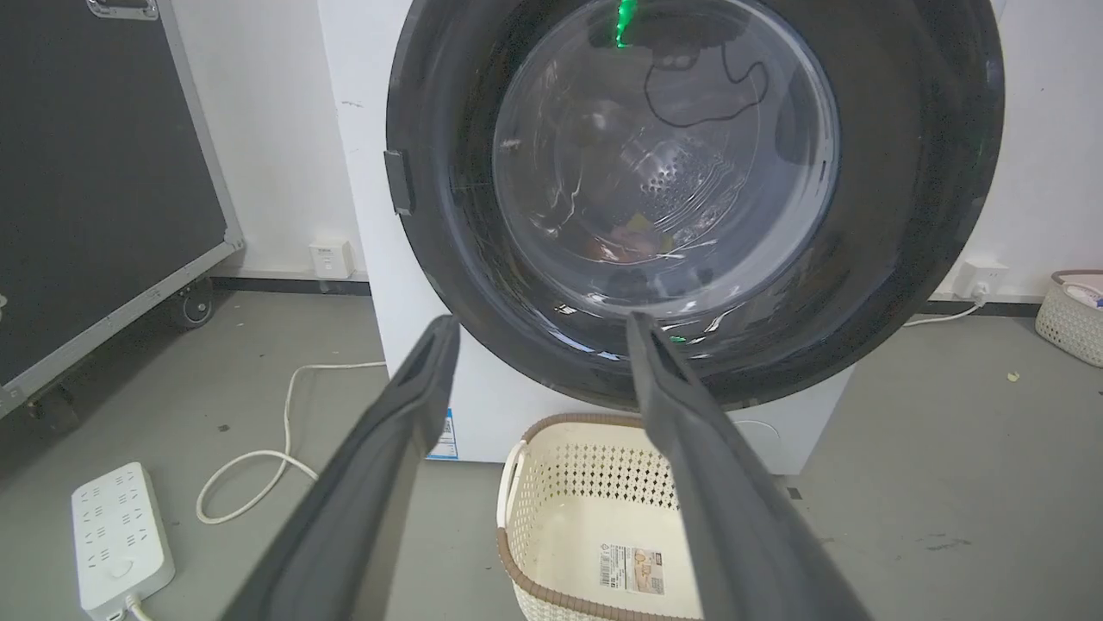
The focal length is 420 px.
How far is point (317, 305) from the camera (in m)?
1.129
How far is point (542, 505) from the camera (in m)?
0.610
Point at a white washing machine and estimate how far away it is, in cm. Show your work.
Pixel: (707, 162)
Edges: (362, 237), (967, 237)
Apparent size = 967 - 362 = 605 px
True size ~ 57.3 cm
Depth = focal length * true size / apparent size = 420 * 57.3 / 605 = 39.8 cm
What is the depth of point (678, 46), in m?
0.376
